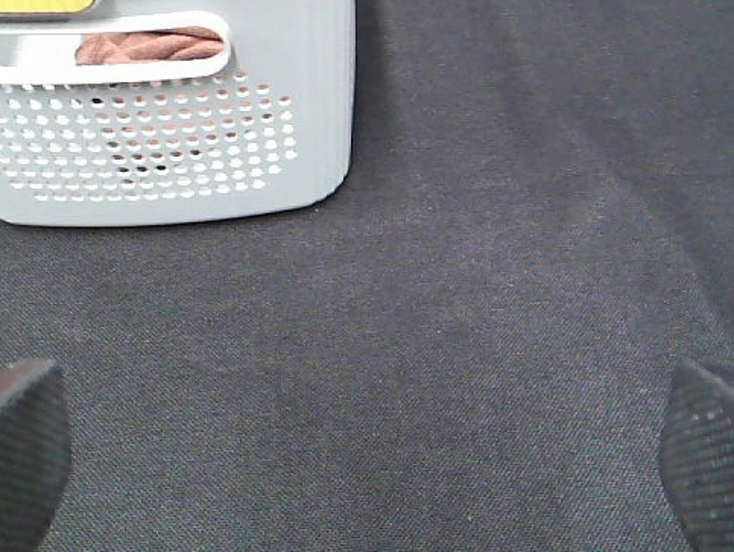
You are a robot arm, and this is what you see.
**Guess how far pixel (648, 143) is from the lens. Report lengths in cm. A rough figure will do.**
It's roughly 45 cm from the lens.

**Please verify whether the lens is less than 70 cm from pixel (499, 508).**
Yes.

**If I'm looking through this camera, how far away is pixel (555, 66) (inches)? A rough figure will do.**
Maybe 20 in.

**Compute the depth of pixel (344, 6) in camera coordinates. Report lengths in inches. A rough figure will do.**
Its depth is about 13 in.

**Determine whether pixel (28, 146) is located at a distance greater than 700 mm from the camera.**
No.

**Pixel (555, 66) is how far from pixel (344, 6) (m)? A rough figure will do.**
About 0.22 m, straight-line.

